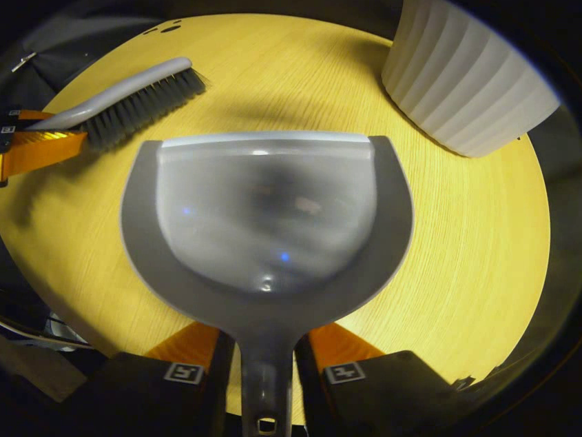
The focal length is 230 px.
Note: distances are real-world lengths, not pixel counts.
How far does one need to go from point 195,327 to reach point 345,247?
12.4cm

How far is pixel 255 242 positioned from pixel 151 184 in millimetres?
103

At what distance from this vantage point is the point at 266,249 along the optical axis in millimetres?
162

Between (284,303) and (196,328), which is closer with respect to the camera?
(196,328)

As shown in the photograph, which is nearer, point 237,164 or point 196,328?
point 196,328

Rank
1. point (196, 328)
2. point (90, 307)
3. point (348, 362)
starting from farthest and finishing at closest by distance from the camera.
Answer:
point (90, 307), point (196, 328), point (348, 362)

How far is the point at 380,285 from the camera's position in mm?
126

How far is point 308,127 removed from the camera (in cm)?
21.2

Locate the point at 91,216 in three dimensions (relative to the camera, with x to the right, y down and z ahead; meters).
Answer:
(-0.211, -0.002, 0.164)

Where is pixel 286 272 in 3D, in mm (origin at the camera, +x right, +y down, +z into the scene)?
(-2, 45, 159)

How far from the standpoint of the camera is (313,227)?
0.17 m

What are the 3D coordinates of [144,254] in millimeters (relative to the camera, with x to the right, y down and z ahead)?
(-99, 29, 125)

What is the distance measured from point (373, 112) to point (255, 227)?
210 mm

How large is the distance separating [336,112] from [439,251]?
20.7cm

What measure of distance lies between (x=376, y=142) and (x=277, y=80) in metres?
0.16

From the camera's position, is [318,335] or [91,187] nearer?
[318,335]

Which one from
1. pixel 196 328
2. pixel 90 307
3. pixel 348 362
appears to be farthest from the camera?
pixel 90 307

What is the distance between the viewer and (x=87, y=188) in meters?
0.17

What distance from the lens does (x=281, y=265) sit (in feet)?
0.53

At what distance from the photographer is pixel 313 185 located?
17.5cm

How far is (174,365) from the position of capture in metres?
0.06

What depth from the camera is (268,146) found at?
0.557 ft

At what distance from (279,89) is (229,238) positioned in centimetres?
20.5
